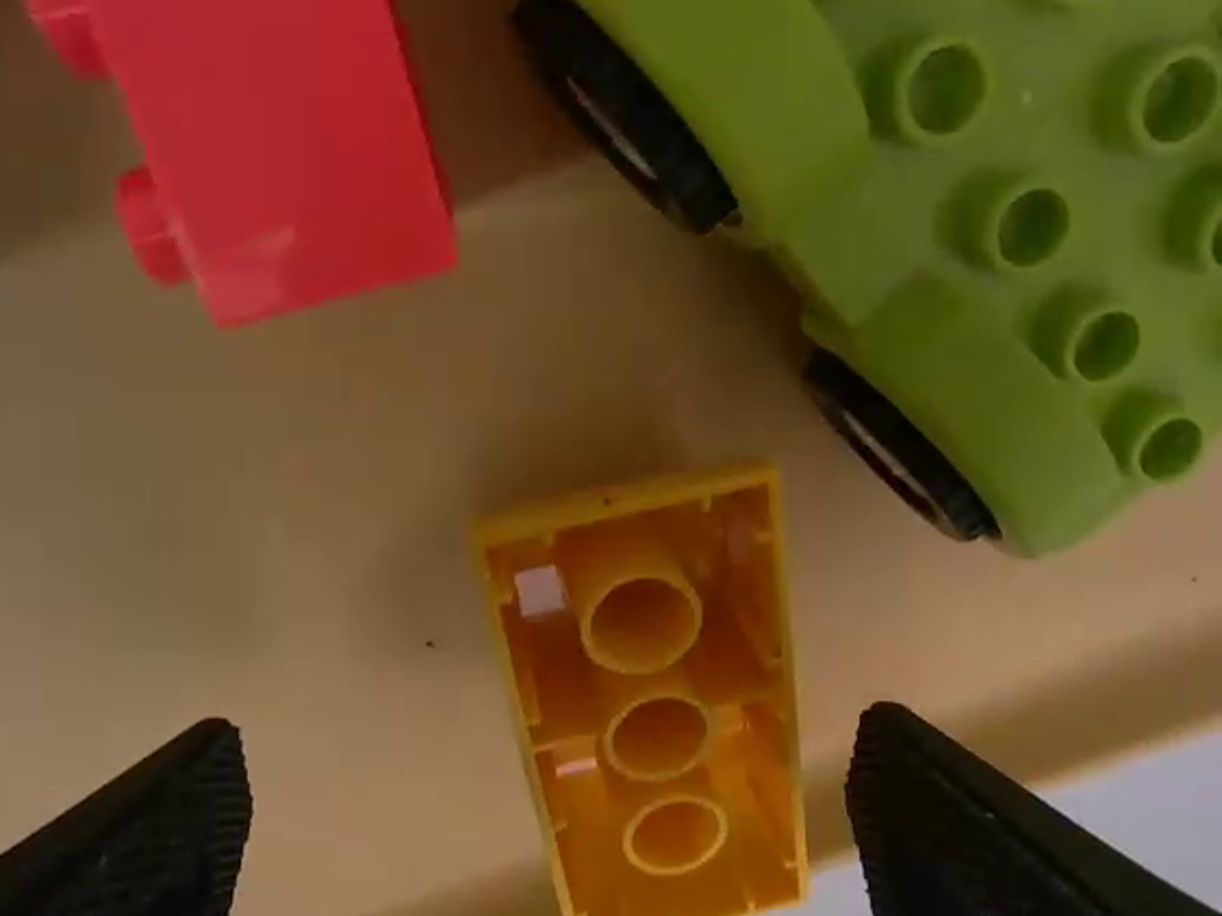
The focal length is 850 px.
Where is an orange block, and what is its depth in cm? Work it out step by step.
Pixel: (658, 730)
Endpoints: (520, 735), (793, 683)
Span in pixels = sqrt((793 - 520)**2 + (735 - 683)**2) = 278 px
True span ~ 3.2 cm
Distance = focal length * true span / span in pixels = 850 * 3.2 / 278 = 9.8 cm
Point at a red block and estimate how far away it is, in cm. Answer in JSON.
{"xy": [278, 107], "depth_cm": 5.9}
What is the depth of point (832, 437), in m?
0.112
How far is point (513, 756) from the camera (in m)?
0.125
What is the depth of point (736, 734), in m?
0.108
